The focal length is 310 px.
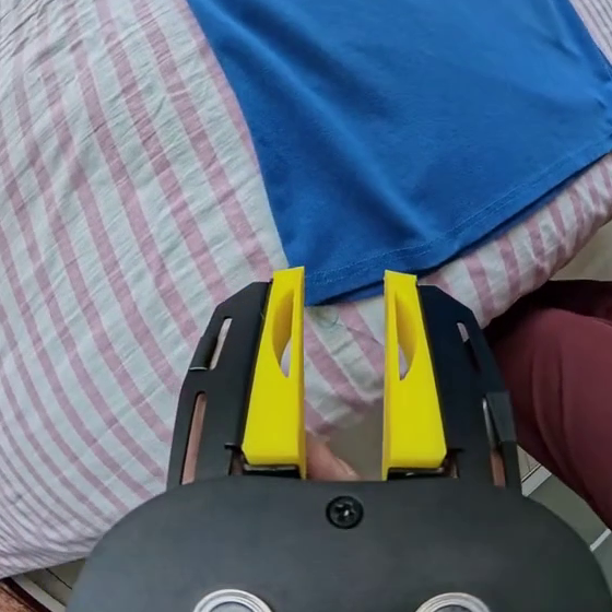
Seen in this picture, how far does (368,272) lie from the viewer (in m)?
0.225

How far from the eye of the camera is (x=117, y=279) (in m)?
0.225

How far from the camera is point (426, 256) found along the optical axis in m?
0.223

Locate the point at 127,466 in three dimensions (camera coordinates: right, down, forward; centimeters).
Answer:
(-17.0, 15.3, 24.4)

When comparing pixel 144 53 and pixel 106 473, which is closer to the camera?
pixel 144 53

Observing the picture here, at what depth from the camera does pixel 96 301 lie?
0.226 meters

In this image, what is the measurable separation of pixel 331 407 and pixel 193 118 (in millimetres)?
260

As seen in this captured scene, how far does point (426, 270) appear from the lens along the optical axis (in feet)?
0.751

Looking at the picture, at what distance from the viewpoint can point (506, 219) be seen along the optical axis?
0.219 m

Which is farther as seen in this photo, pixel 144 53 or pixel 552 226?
pixel 552 226

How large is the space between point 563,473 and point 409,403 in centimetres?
34.1

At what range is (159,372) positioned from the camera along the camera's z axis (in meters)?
0.235

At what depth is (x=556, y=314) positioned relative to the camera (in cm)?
28.8

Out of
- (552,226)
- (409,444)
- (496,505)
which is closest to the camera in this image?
(496,505)

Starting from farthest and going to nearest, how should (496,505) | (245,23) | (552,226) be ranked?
(552,226) > (245,23) > (496,505)

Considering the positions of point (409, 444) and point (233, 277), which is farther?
point (233, 277)

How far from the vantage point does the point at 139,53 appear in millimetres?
187

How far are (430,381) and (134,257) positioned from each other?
0.232 metres

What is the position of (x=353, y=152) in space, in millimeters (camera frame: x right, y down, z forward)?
(35, -115, 211)

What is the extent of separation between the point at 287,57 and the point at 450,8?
17.9 cm

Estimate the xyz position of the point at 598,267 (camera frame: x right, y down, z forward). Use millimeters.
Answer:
(1324, -141, 989)

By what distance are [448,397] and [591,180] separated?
1.109 feet

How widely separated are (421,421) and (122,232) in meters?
0.249
